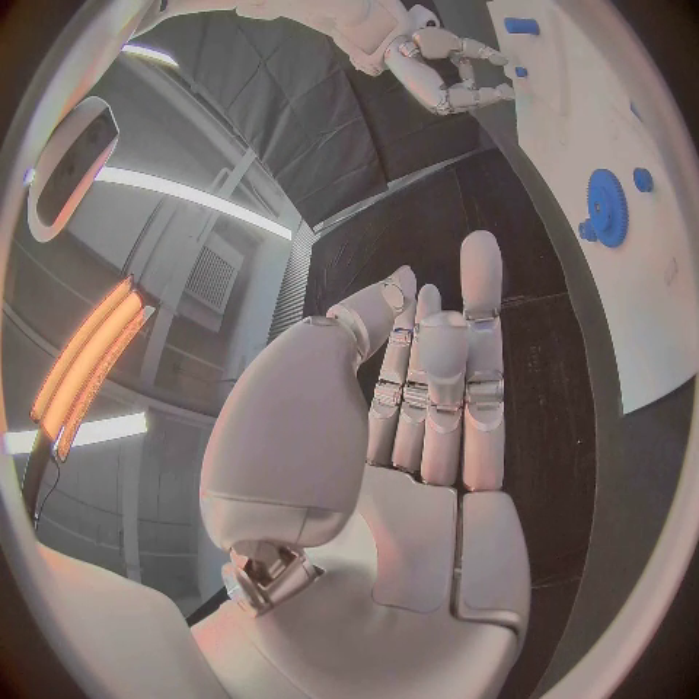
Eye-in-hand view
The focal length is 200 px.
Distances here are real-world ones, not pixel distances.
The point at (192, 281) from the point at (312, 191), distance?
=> ~128.8 cm
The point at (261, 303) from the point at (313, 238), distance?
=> ~66.0 cm
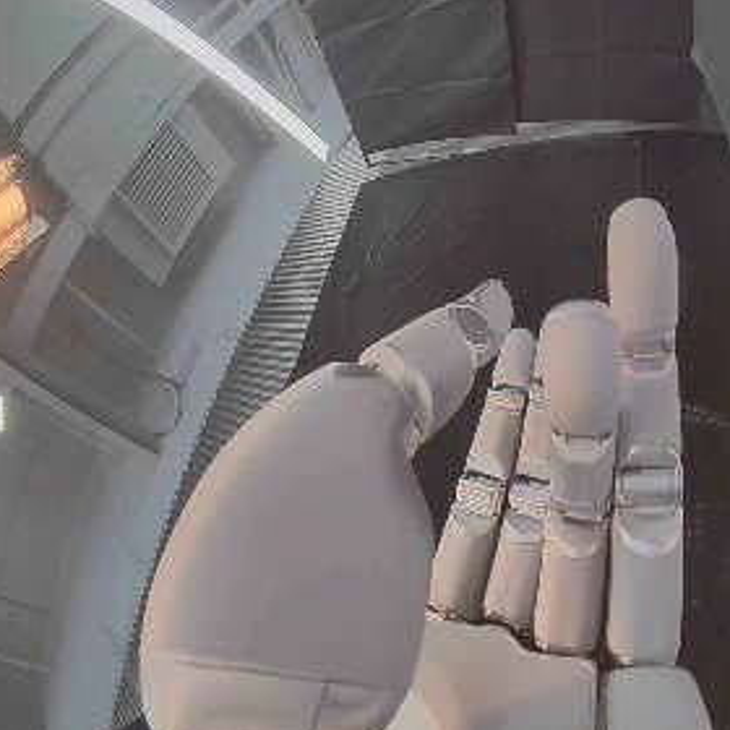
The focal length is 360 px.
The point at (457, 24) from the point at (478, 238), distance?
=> ~61.6 cm
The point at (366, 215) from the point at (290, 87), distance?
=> ~161.4 cm
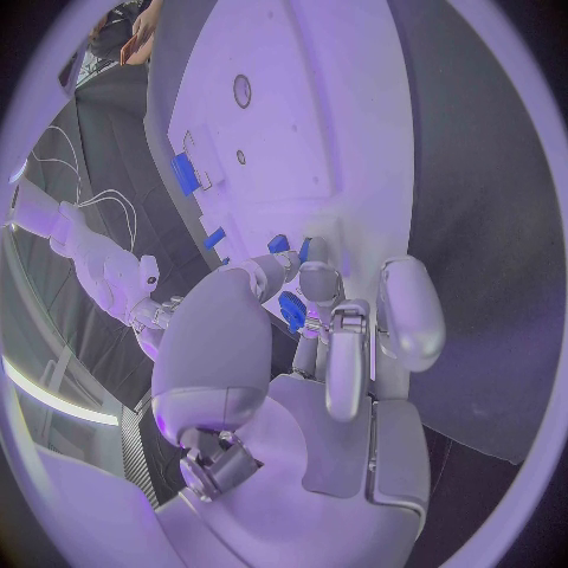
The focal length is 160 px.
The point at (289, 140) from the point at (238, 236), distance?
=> ~17.7 cm
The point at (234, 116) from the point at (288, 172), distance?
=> ~7.5 cm
